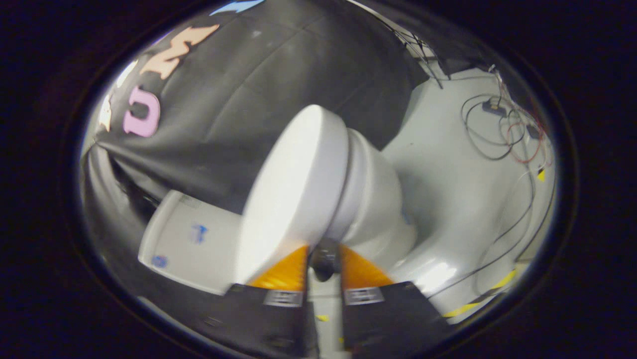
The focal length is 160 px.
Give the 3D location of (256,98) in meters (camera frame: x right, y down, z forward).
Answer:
(-0.239, -0.357, 0.470)

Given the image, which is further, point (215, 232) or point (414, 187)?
point (414, 187)

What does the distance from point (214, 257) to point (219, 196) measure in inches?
19.71

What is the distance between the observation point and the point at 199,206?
1.337ft

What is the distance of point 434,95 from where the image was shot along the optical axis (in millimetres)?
549

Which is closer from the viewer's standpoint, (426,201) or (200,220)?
(200,220)

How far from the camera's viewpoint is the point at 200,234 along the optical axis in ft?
1.102

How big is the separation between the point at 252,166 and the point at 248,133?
0.542ft

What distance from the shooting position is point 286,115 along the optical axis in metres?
0.536

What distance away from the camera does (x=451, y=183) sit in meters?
0.404

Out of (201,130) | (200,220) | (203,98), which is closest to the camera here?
(200,220)

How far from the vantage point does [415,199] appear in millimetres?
495

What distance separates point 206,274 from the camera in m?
0.256

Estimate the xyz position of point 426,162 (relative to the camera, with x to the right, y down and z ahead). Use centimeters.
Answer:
(38.4, -9.8, 51.2)

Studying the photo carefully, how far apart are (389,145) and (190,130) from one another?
2.961 ft

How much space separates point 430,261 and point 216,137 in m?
0.888

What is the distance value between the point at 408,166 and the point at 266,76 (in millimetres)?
656

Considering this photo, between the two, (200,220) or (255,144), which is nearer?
(200,220)

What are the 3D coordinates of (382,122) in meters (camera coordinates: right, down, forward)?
(0.255, -0.310, 0.619)

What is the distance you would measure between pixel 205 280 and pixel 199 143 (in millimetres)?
597

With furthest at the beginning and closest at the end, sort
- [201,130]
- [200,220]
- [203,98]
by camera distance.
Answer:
[201,130]
[203,98]
[200,220]

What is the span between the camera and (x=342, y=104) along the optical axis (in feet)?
1.759

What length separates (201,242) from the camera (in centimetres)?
31.9
